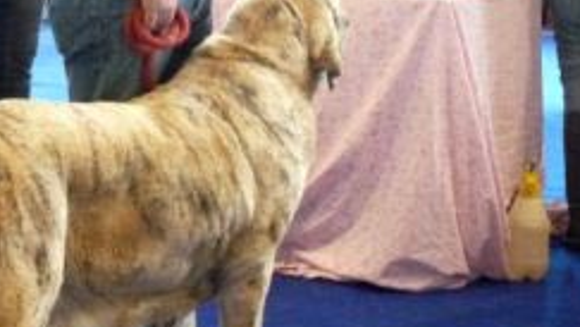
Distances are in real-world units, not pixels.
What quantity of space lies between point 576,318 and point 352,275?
555mm

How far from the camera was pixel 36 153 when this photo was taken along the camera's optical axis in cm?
281

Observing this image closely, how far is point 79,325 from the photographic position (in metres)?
3.05

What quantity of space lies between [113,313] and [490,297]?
1321mm

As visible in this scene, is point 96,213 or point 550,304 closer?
point 96,213

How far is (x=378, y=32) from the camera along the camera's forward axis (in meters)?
4.04

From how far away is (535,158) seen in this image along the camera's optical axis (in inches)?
177

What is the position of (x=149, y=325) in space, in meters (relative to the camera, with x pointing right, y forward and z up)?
(-0.27, 3.22, -0.32)

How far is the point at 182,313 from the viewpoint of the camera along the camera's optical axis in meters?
3.29

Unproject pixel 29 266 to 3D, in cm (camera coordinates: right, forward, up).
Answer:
(-44, 279, -17)

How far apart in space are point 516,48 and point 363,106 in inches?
20.0

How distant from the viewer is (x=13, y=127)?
9.27 feet

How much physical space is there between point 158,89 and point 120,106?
0.68 feet

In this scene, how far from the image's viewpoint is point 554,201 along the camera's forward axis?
15.7ft

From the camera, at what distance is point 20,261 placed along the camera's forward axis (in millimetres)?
2771

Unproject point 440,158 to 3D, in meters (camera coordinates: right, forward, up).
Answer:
(0.36, 4.03, 0.01)

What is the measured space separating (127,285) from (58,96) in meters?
3.24

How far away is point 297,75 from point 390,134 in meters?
0.70

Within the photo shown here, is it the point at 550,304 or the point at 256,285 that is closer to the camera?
the point at 256,285

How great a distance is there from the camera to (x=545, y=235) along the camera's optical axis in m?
4.24
